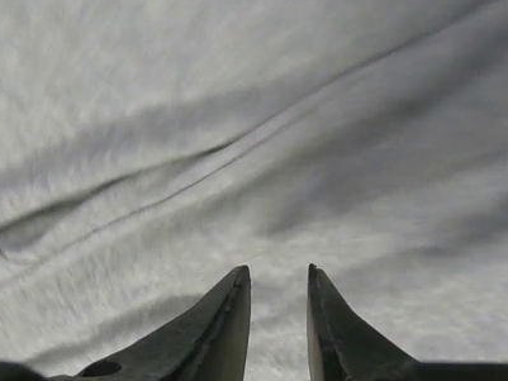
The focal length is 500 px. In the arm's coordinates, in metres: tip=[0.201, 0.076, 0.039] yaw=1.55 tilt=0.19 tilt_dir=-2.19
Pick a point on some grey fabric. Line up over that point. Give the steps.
Grey fabric: pixel (430, 106)
Going straight down, the gripper lands at: (294, 209)
Offset right in the picture ≈ 0.038 m
Offset up in the picture ≈ 0.043 m
Picture right, in the arm's axes = (cos(yaw), sin(yaw)) = (cos(1.55), sin(1.55)) = (0.021, 1.000)
Picture up, in the arm's axes = (-sin(yaw), cos(yaw)) = (-1.000, 0.021)
Move = offset right · picture right + offset up · picture up = 0.038 · (0.021, 1.000) + 0.043 · (-1.000, 0.021) = (-0.042, 0.039) m
Target = tip + move = (0.201, 0.076) + (-0.042, 0.039) = (0.159, 0.115) m
Length of the move = √((-0.042)² + 0.039²) = 0.057 m
Lined up before the move (within 0.02 m)? 0.057 ≥ 0.02, so no
